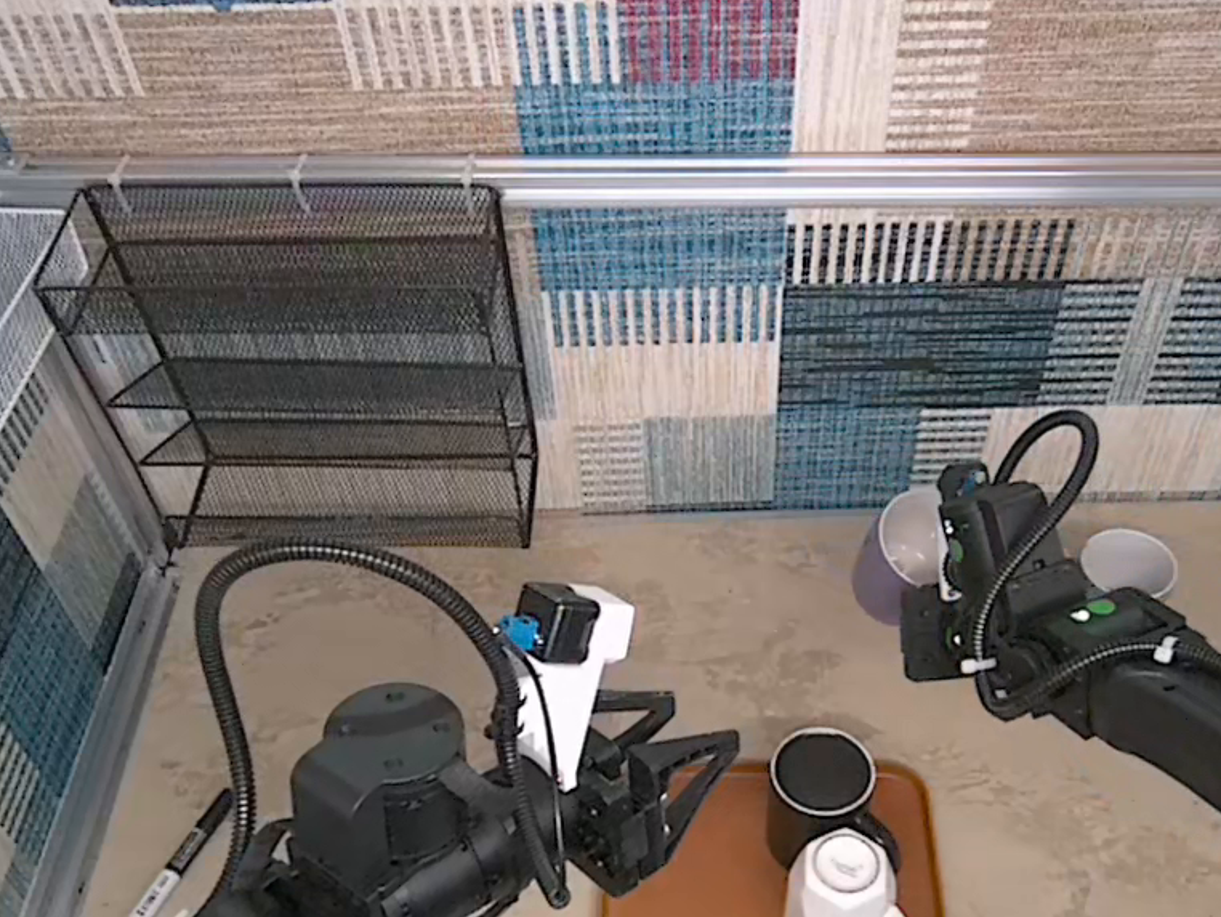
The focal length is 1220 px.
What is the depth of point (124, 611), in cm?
122.6
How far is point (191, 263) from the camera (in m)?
1.040
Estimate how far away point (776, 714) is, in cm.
108.6
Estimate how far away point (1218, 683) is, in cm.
60.7
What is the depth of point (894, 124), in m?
0.959
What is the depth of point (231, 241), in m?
1.022
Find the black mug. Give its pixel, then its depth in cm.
(821, 776), 92.2 cm
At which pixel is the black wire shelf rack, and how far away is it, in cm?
(236, 337), 110.6 cm
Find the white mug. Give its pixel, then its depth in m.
(842, 884), 0.848 m
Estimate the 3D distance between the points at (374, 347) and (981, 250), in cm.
55.3
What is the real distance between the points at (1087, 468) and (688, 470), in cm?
57.6
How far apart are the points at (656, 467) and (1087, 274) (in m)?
0.443
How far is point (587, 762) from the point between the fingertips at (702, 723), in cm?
9.6
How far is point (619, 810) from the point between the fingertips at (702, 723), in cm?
10.8
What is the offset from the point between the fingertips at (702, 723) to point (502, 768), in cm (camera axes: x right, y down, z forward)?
-9.4, 1.4, -9.3
